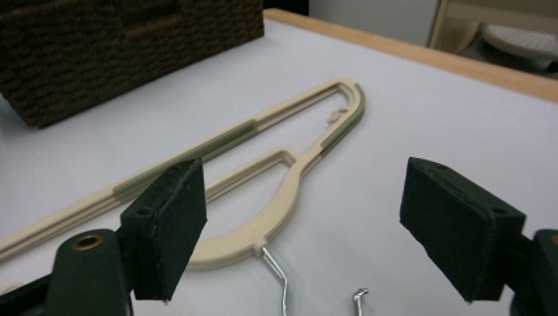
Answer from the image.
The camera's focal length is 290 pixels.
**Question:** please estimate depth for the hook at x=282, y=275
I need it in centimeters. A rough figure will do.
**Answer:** 19 centimeters or so.

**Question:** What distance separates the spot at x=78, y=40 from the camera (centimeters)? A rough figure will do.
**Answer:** Roughly 33 centimeters from the viewpoint.

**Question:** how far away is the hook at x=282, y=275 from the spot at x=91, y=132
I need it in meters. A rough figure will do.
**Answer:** About 0.29 meters apart.

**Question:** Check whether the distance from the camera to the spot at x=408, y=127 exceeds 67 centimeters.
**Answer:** nope

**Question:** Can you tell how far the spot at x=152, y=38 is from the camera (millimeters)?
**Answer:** That's 387 millimeters.

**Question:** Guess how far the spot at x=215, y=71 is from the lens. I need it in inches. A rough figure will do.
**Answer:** Approximately 17 inches.

